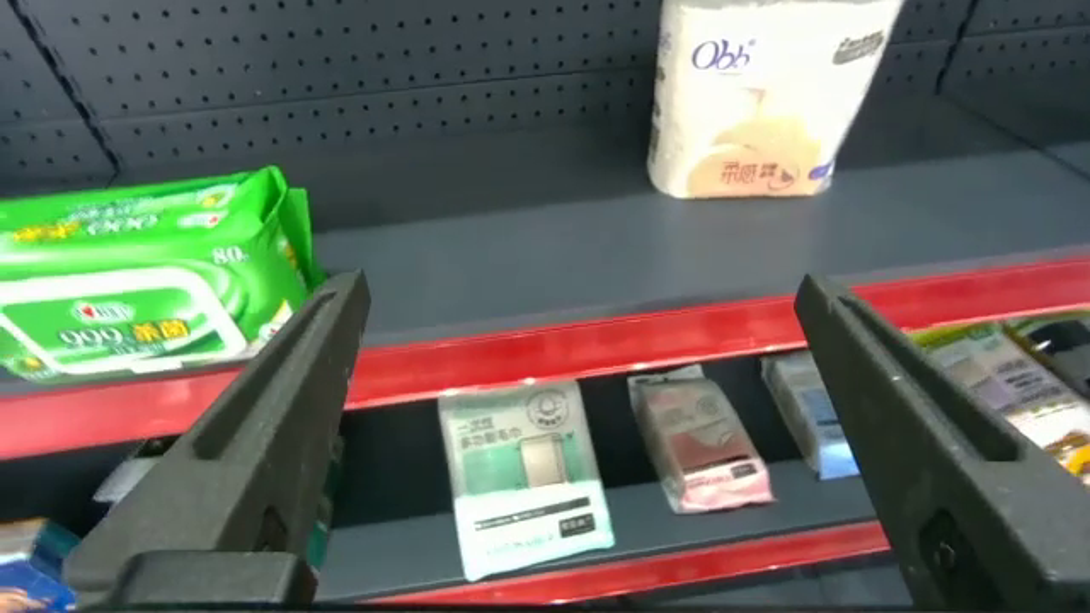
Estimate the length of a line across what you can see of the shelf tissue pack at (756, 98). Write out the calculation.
Actual span ≈ 15.1 cm
Edge pixels: (654, 98), (862, 98)
Span in pixels = 862 - 654 = 208 px
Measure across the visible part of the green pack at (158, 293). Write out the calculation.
Actual span ≈ 11.6 cm
Edge pixels: (144, 187), (168, 369)
Span in pixels = √((168 - 144)² + (369 - 187)²) = 184 px
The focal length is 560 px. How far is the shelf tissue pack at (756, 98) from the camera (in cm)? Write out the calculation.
Distance from the camera = focal length · actual span / span in pixels = 560 · 15.1 / 208 = 40.7 cm
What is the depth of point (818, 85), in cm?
40.2
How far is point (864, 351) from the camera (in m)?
0.101
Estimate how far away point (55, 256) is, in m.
0.300
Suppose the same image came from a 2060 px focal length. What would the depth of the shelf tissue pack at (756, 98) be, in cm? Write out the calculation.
Distance from the camera = focal length · actual span / span in pixels = 2060 · 15.1 / 208 = 149.5 cm
